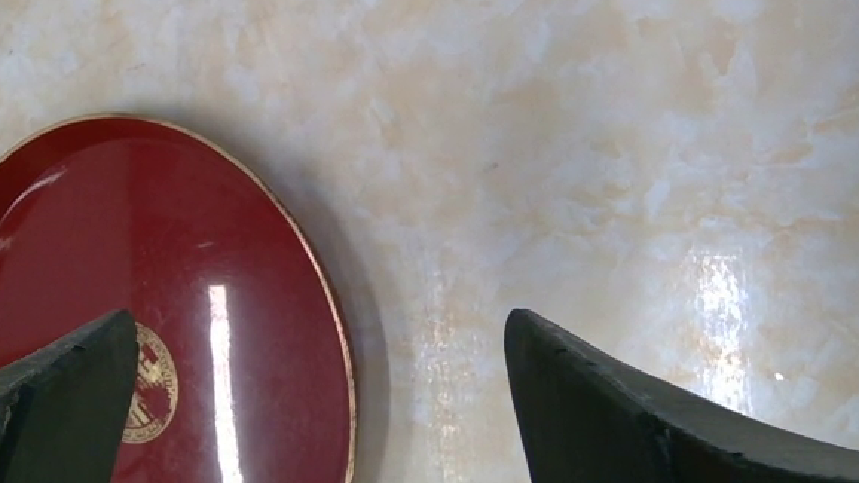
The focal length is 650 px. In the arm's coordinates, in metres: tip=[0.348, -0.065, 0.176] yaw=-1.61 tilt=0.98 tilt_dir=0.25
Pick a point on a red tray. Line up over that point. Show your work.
Red tray: at (116, 216)
Going straight down, the gripper lands at: (465, 295)
Gap right in the picture ≈ -0.203 m
Gap up in the picture ≈ 0.043 m
Picture right, in the arm's axes = (cos(yaw), sin(yaw)) = (cos(-1.61), sin(-1.61)) = (-0.039, -0.999)
Picture up, in the arm's axes = (-sin(yaw), cos(yaw)) = (0.999, -0.039)
Move = gap right × picture right + gap up × picture up = -0.203 × (-0.039, -0.999) + 0.043 × (0.999, -0.039) = (0.051, 0.201) m
Target = tip + move = (0.348, -0.065) + (0.051, 0.201) = (0.399, 0.136) m
Distance to move = √(0.051² + 0.201²) = 0.207 m
Already lined up (within 0.02 m)? 0.207 ≥ 0.02, so no
